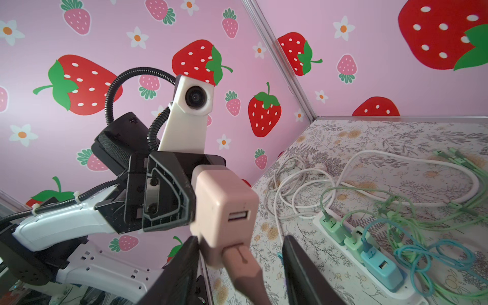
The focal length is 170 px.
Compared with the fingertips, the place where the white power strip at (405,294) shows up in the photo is lower.
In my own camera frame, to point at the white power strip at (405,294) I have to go down.
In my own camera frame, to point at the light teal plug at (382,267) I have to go down.
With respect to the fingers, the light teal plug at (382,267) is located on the right.
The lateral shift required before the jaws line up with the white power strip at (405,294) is 23.6 centimetres right.
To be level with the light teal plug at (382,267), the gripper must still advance 8.9 centimetres.
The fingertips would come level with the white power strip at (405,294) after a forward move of 7.3 centimetres.
